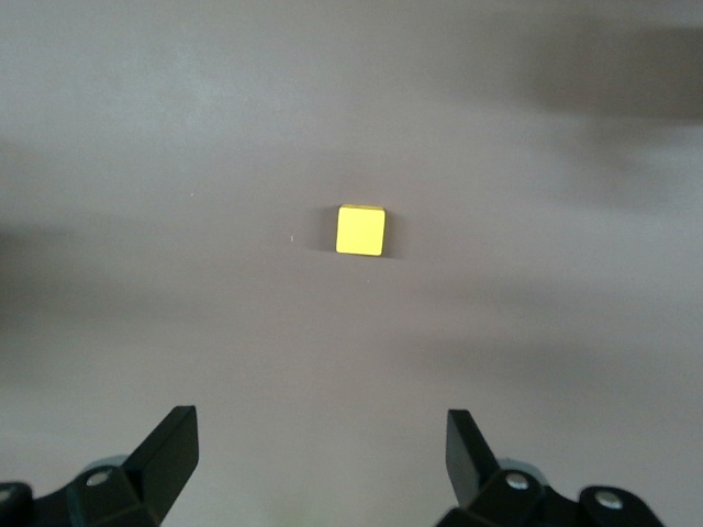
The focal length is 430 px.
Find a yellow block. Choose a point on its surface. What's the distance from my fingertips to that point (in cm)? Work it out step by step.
Where the fingertips would meet: pixel (326, 419), depth ≈ 16.4 cm
Yellow block: pixel (359, 225), depth ≈ 45.9 cm
Ahead = object depth - fingertip depth = 45.9 - 16.4 = 29.5 cm
Right of the fingertips ≈ 1.7 cm
Down from the fingertips ≈ -10.2 cm
Straight-line distance = √(ahead² + right² + down²) = √(29.5² + 1.7² + (-10.2)²) = 31.3 cm
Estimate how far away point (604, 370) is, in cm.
53.5
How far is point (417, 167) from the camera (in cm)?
49.0
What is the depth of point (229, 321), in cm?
53.9
